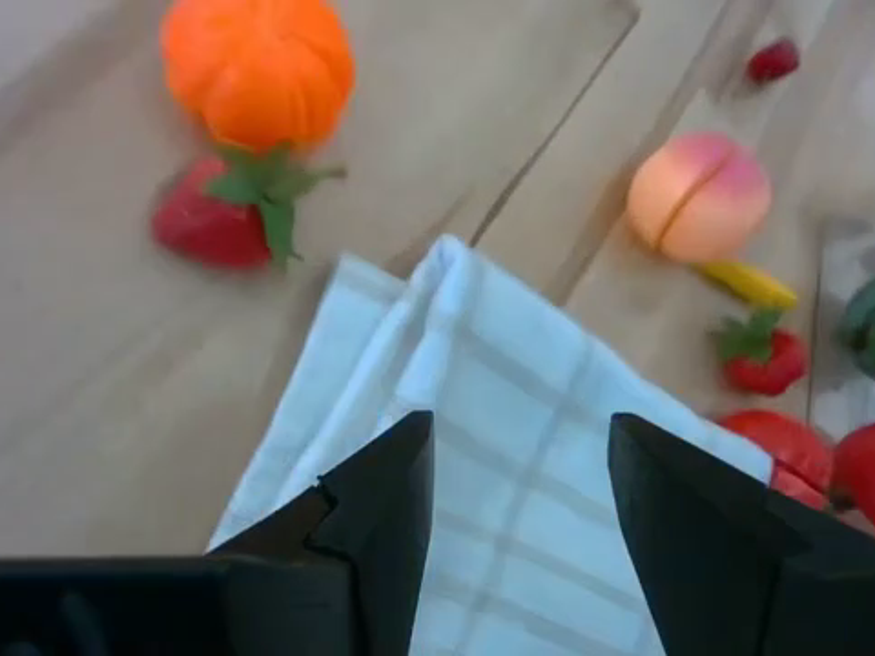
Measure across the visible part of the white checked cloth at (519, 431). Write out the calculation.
True size ~ 10.0 cm
Opposite edges: (417, 616), (578, 326)
Apparent size = sqrt((578 - 417)**2 + (616 - 326)**2) = 332 px
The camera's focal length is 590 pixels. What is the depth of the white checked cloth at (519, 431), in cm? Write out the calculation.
Distance = focal length * true size / apparent size = 590 * 10.0 / 332 = 17.8 cm
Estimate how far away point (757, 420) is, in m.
0.251
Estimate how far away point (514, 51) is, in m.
0.236
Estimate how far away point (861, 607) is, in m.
0.047
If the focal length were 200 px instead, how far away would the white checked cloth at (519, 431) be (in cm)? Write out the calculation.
Distance = focal length * true size / apparent size = 200 * 10.0 / 332 = 6.0 cm
